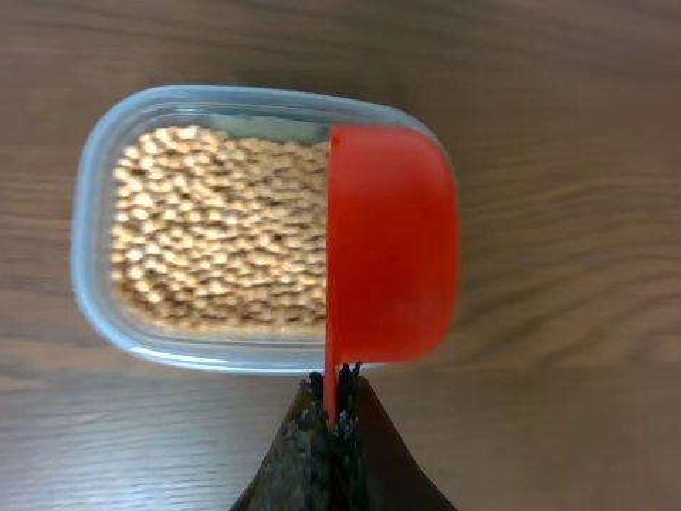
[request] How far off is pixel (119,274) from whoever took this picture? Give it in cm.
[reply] Roughly 18.9 cm
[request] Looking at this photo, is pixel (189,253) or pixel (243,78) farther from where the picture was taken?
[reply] Pixel (243,78)
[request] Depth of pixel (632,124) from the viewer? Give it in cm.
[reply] Roughly 32.7 cm
